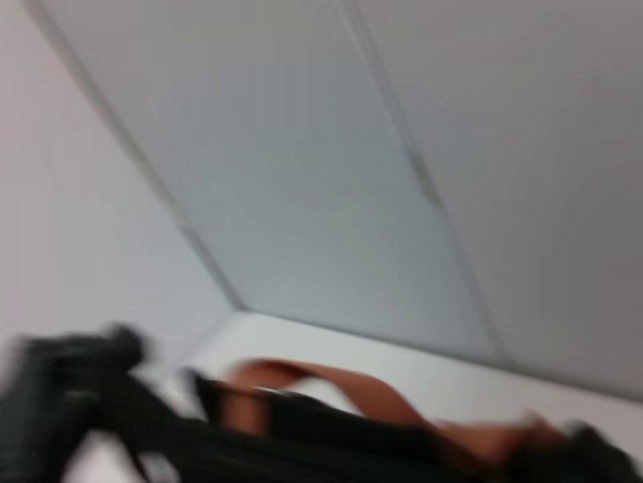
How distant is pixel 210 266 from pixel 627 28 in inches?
22.86

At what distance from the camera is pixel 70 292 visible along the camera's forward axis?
0.688 m

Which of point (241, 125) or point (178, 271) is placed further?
point (178, 271)

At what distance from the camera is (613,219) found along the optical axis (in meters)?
0.346

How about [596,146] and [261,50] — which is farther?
[261,50]

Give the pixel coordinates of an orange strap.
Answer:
(378, 397)

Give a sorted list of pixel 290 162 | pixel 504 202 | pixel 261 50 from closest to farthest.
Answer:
pixel 504 202 < pixel 261 50 < pixel 290 162

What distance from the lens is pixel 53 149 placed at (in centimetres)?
66.5

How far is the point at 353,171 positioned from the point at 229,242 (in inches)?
10.32

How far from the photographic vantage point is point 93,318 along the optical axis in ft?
2.323

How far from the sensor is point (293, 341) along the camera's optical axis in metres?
0.674

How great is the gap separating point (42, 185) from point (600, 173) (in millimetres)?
560

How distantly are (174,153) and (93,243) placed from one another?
159 millimetres

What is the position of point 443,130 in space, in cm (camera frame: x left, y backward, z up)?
(-7.1, -37.8, 7.0)

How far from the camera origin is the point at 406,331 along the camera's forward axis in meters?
0.568

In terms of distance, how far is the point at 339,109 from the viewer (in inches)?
16.87

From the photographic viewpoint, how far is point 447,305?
501 millimetres

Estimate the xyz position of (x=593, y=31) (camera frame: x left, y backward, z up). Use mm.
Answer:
(-123, -285, 98)
